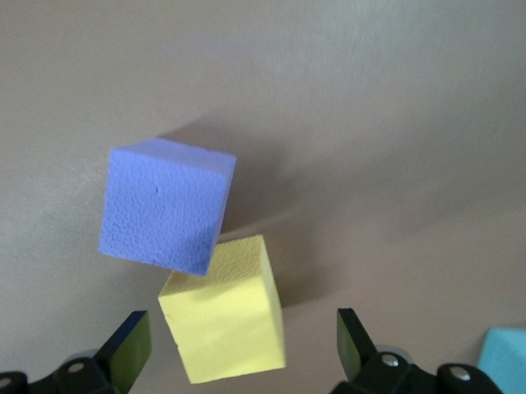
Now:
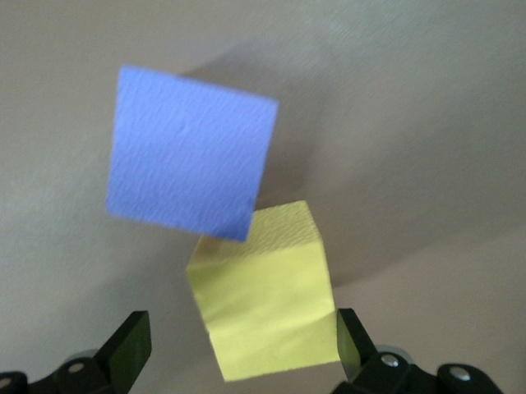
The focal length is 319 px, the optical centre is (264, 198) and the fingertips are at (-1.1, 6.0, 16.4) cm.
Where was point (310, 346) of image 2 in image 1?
[257, 357]
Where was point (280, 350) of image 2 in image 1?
[234, 359]
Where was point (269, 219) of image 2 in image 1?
[230, 252]
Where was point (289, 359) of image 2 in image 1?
[242, 367]
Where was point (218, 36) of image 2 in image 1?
[192, 106]
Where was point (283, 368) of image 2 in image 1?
[237, 374]
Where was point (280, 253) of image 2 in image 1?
[230, 284]
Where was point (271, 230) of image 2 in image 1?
[229, 263]
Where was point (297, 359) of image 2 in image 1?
[248, 367]
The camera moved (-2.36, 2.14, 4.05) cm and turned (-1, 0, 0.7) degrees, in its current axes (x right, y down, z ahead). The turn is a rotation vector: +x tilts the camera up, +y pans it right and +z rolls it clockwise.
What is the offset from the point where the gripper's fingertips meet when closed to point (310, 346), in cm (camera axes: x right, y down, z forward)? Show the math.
Match in image 1: (257, 357)
Lens distortion: small
Without the rotation = (257, 357) rotated by (1, 0, -0.7) degrees = (259, 350)
Parallax in x = 259 - 310 = -51 px
Pixels from centre = 259 - 264 = -5 px
Depth = (focal length * move right - pixels from centre * move ahead) / parallax = (319 * (-2.36) - (-5) * 4.05) / (-51) = (-752.84 - (-20.25)) / (-51) = -732.59 / (-51) = 14.4 cm
Right of the camera = (x - centre x) * depth / focal length = (310 - 264) * 14.4 / 319 = 2.1 cm
Down from the camera = (y - centre y) * depth / focal length = (346 - 198) * 14.4 / 319 = 6.7 cm
From the fingertips = (right, down, depth) - fingertips = (2.1, 6.7, 14.4) - (-1.1, 6.0, 16.4) = (3.2, 0.7, -2.0) cm
Between the fingers? maybe
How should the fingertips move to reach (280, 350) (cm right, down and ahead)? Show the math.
Match in image 1: (234, 359)
Lens distortion: small
Without the rotation = (234, 359) rotated by (1, 0, -0.7) degrees = (236, 352)
Parallax in x = 236 - 280 = -44 px
Pixels from centre = 236 - 264 = -28 px
Depth = (focal length * move right - pixels from centre * move ahead) / parallax = (319 * (-2.36) - (-28) * 4.05) / (-44) = (-752.84 - (-113.4)) / (-44) = -639.44 / (-44) = 14.5 cm
Right of the camera = (x - centre x) * depth / focal length = (280 - 264) * 14.5 / 319 = 0.7 cm
Down from the camera = (y - centre y) * depth / focal length = (350 - 198) * 14.5 / 319 = 6.9 cm
From the fingertips = (right, down, depth) - fingertips = (0.7, 6.9, 14.5) - (-1.1, 6.0, 16.4) = (1.8, 0.9, -1.9) cm
Between the fingers? yes
